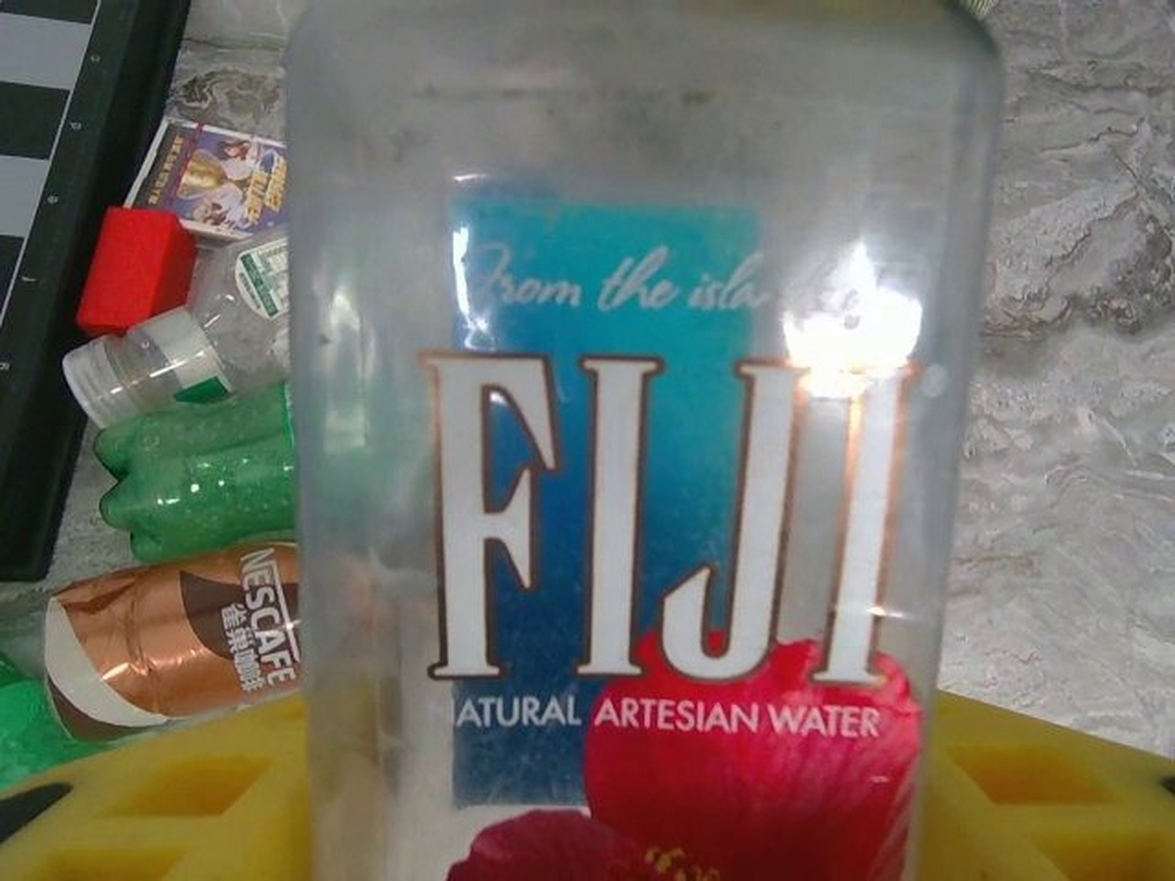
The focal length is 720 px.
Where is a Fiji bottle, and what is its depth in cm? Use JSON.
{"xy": [637, 261], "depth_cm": 5.5}
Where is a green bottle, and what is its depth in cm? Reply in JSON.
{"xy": [202, 468], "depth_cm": 26.6}
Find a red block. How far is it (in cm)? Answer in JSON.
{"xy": [144, 257], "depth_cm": 31.7}
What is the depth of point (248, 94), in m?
0.389
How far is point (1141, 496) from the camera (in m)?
0.397
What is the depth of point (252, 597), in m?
0.253
